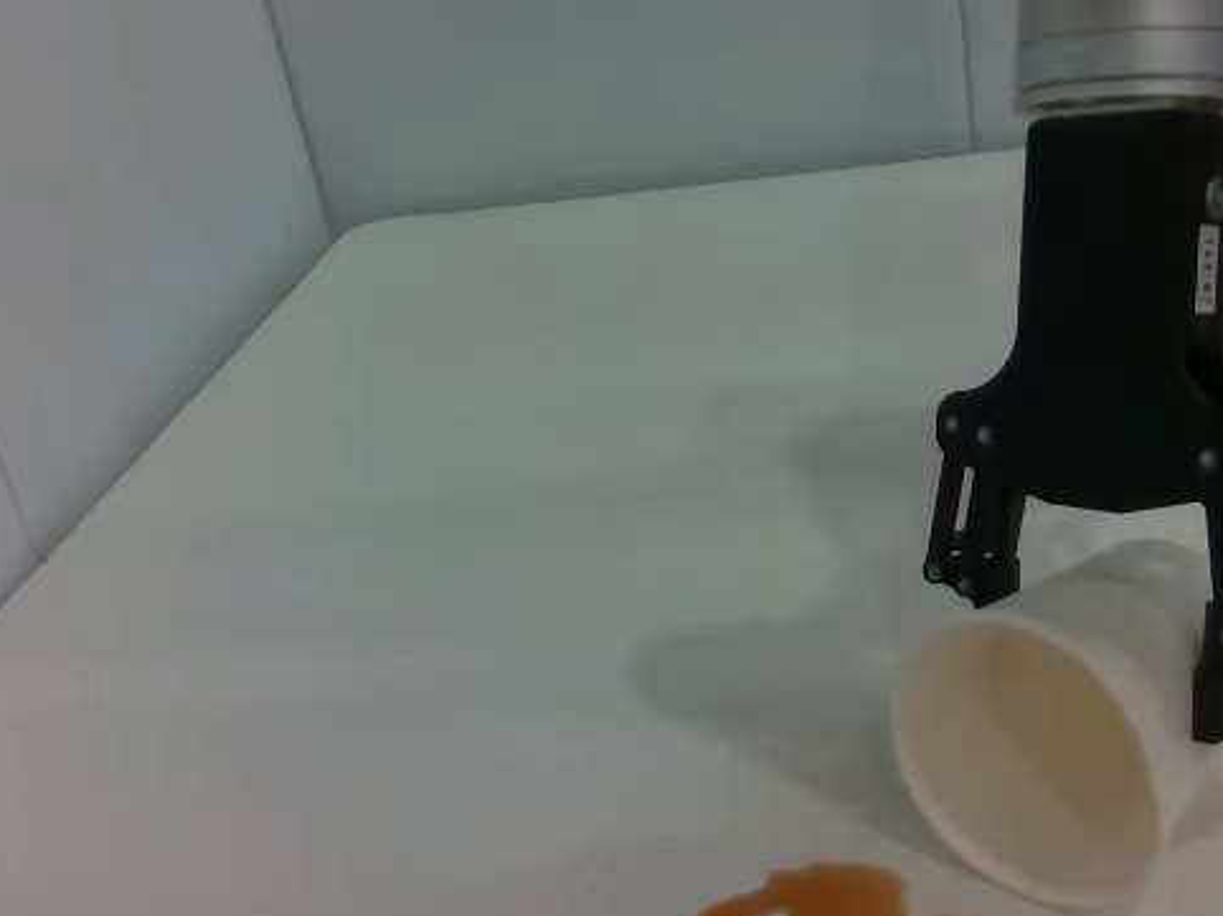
Query: To put the white cup at the image centre by sliding the object itself, should it move left or right?
Result: Left.
Query: Moving the white cup which way, left or right, would make it less off-centre in the picture?
Result: Left.
